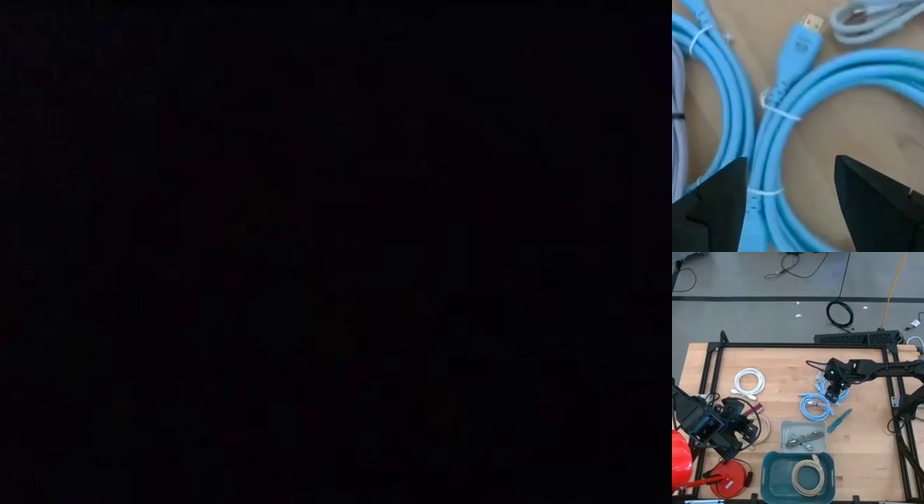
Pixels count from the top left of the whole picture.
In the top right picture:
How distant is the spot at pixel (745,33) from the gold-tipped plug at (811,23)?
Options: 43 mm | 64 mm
43 mm
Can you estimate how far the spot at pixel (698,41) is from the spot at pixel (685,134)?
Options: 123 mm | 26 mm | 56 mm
56 mm
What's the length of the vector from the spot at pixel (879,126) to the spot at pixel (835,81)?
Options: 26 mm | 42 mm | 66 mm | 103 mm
42 mm
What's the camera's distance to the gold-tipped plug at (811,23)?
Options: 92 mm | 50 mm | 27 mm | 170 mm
170 mm
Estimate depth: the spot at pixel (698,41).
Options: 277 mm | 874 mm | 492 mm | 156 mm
156 mm
